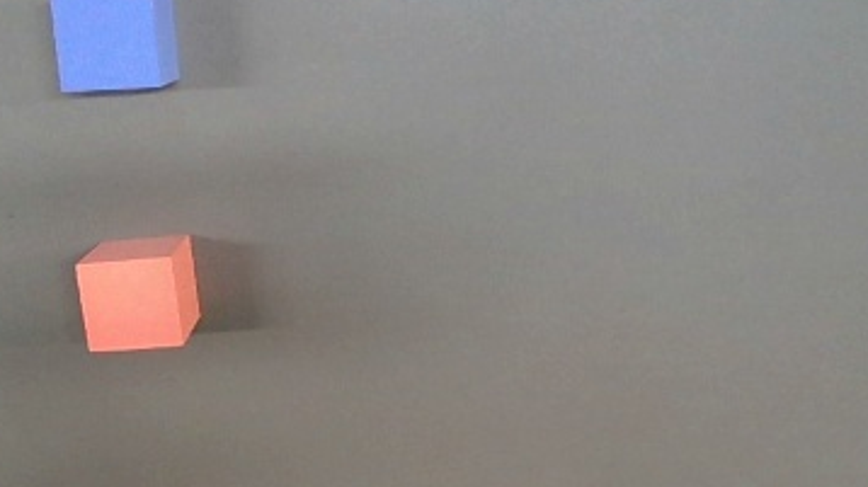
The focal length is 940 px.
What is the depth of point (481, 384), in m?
0.678
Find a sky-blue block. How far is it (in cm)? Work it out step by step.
Pixel: (112, 30)
Edge pixels: (56, 42), (175, 34)
Size in pixels = √((175 - 56)² + (42 - 34)²) = 119 px
Actual size ≈ 6.9 cm
Depth = focal length · actual size / size in pixels = 940 · 6.9 / 119 = 54.5 cm
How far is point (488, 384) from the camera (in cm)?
67.8
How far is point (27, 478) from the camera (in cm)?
69.4
